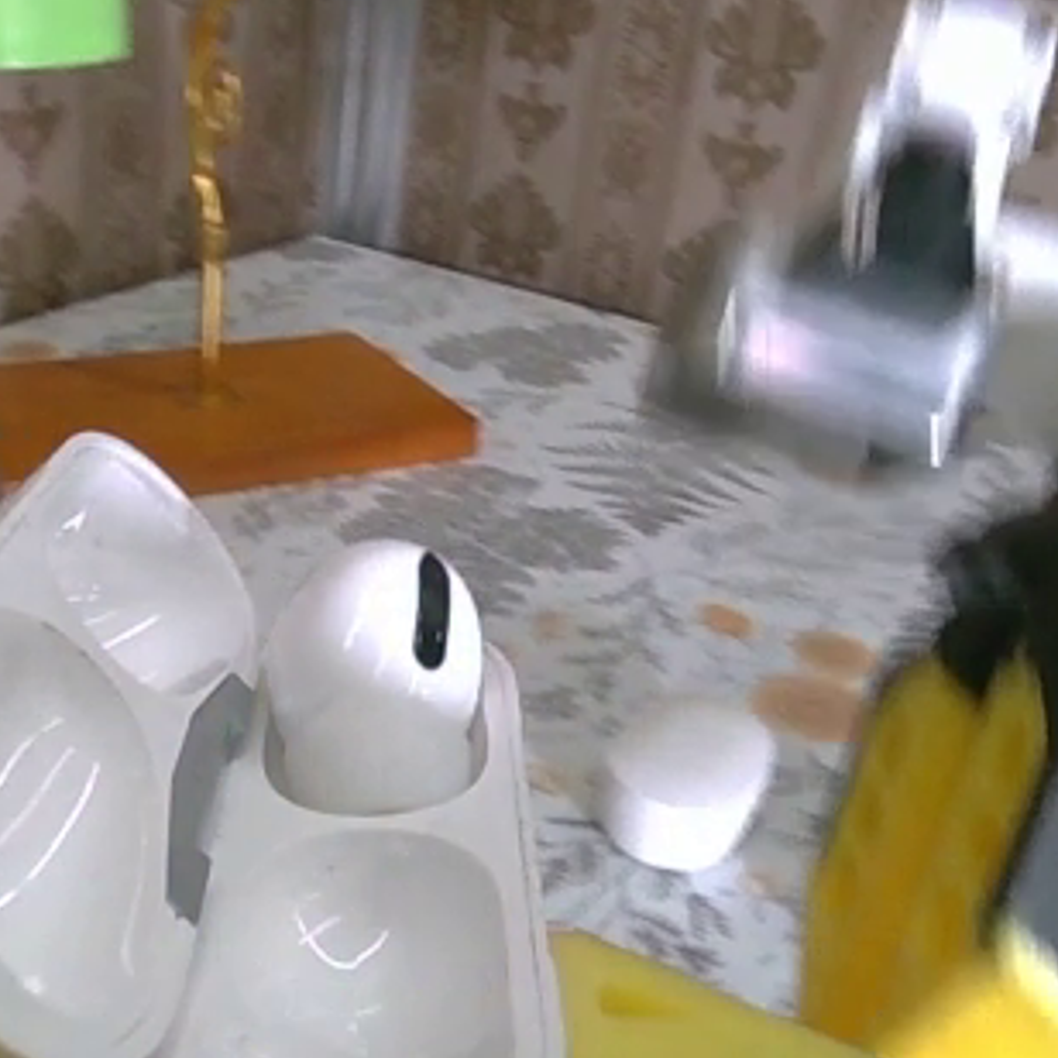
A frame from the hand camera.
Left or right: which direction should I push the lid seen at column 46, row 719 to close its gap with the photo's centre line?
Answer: Right.
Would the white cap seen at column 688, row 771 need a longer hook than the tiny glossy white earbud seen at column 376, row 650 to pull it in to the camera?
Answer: Yes.
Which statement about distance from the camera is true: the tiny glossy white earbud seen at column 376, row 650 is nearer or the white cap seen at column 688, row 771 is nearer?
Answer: The tiny glossy white earbud is nearer.
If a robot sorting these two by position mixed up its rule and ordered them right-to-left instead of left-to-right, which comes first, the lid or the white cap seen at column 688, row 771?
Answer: The white cap.
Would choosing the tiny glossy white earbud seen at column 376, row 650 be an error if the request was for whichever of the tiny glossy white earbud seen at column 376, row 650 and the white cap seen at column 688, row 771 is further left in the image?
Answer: No.
